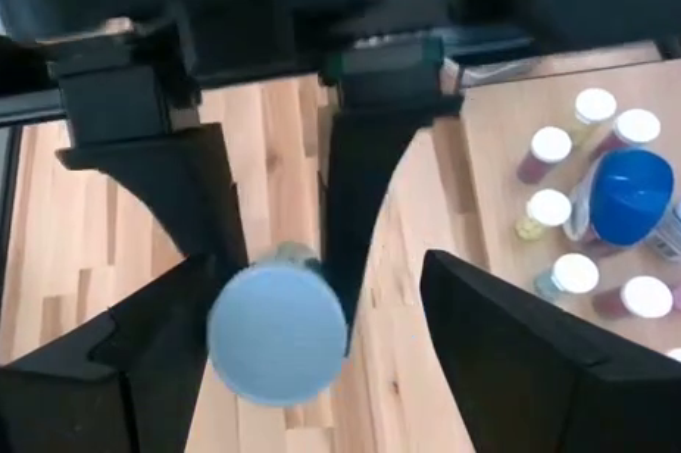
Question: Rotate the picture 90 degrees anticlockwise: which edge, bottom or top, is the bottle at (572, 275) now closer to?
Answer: top

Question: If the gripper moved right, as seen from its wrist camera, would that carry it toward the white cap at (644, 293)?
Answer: yes

